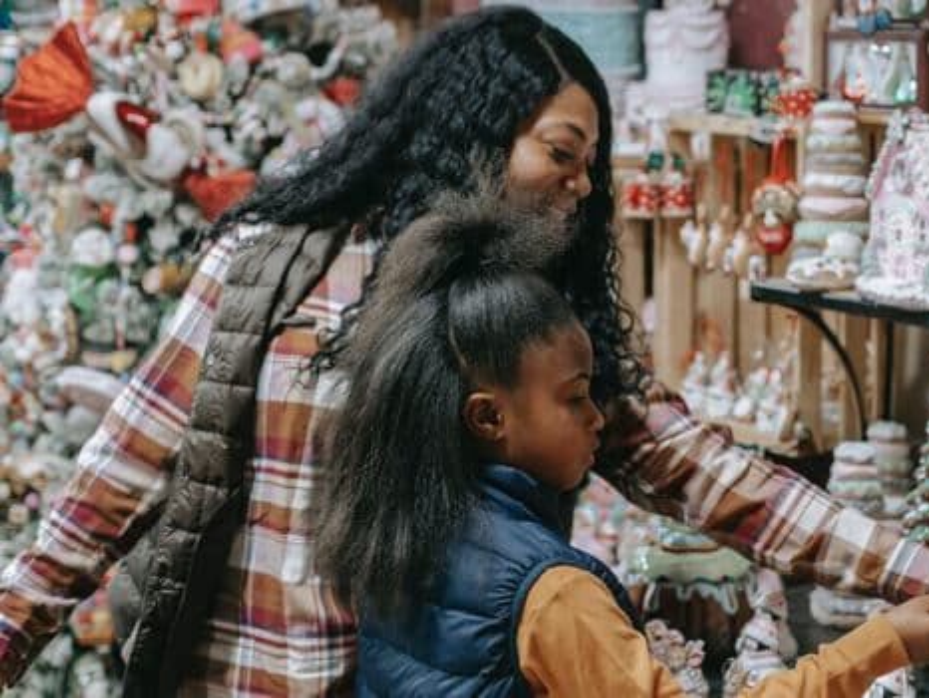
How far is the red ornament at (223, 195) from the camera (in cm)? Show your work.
Edge pixels: (182, 184), (255, 184)
Real span: about 13.0 cm
Span in pixels = 255 - 182 = 73 px
Focal length: about 1980 px
Depth = focal length * real span / span in pixels = 1980 * 13.0 / 73 = 352.6 cm
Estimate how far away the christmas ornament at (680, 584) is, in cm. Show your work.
Edge pixels: (705, 535), (705, 673)
Real span: about 19.7 cm
Span in pixels = 673 - 535 = 138 px
Depth = focal length * real span / span in pixels = 1980 * 19.7 / 138 = 282.7 cm
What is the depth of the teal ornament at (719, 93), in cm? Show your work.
Edge pixels: (721, 69), (713, 113)
Real span: about 7.6 cm
Span in pixels = sqrt((721 - 713)^2 + (113 - 69)^2) = 45 px
Depth = focal length * real span / span in pixels = 1980 * 7.6 / 45 = 334.4 cm
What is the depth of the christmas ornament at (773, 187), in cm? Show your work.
Edge pixels: (776, 135), (776, 255)
Real span: about 18.5 cm
Span in pixels = 255 - 135 = 120 px
Depth = focal length * real span / span in pixels = 1980 * 18.5 / 120 = 305.2 cm
